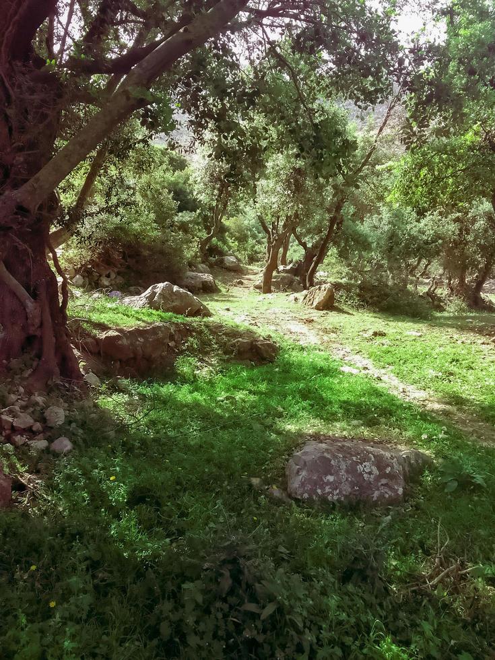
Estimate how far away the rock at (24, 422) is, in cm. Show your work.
Endpoints: (12, 421), (34, 421)
True size ≈ 25.1 cm
Size in pixels = 34 − 12 = 22 px
Focal length ≈ 410 px
Depth = focal length × true size / size in pixels = 410 × 25.1 / 22 = 467.8 cm
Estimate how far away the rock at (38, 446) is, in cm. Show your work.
Endpoints: (29, 445), (48, 444)
True size ≈ 21.6 cm
Size in pixels = √((48 − 29)² + (445 − 444)²) = 19 px
Depth = focal length × true size / size in pixels = 410 × 21.6 / 19 = 466.1 cm
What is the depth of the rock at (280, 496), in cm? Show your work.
Endpoints: (268, 488), (291, 502)
True size ≈ 29.2 cm
Size in pixels = √((291 − 268)² + (502 − 488)²) = 27 px
Depth = focal length × true size / size in pixels = 410 × 29.2 / 27 = 443.4 cm
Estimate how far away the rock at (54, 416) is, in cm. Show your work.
Endpoints: (54, 405), (54, 427)
True size ≈ 27.4 cm
Size in pixels = 427 − 405 = 22 px
Depth = focal length × true size / size in pixels = 410 × 27.4 / 22 = 510.6 cm
